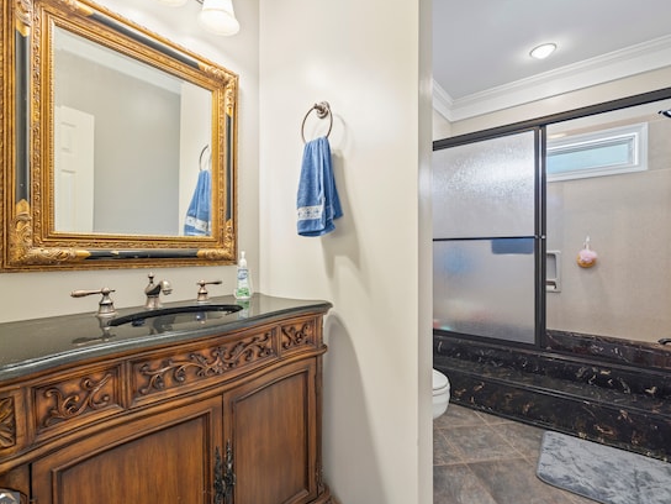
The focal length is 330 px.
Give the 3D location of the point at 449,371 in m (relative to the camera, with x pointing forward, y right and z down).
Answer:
(2.58, 0.90, 0.94)

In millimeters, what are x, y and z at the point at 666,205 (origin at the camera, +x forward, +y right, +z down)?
(2660, 2662, -371)

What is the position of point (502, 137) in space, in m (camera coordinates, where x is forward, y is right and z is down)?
(2.88, 1.45, -0.99)

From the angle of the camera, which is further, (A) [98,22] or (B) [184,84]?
(B) [184,84]

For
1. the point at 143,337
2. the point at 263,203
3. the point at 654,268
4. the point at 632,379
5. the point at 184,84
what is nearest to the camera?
the point at 143,337

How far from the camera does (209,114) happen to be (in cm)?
152

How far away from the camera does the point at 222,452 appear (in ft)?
3.14

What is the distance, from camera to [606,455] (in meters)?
1.86

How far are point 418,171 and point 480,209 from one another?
208 cm

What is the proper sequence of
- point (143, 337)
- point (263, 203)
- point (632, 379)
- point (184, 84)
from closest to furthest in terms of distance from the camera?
point (143, 337) → point (184, 84) → point (263, 203) → point (632, 379)

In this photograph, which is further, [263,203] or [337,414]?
[263,203]

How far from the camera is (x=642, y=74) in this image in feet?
8.63

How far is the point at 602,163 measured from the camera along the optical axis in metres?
2.92

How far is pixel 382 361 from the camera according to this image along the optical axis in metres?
1.32

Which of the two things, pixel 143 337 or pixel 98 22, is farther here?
pixel 98 22

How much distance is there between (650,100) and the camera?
2223 millimetres

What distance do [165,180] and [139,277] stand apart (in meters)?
0.41

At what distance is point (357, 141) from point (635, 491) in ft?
6.92

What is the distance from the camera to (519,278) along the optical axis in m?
2.83

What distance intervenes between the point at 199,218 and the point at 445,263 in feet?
8.16

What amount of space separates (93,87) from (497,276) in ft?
9.89

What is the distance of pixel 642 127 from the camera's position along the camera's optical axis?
2.75m

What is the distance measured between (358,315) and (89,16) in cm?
145
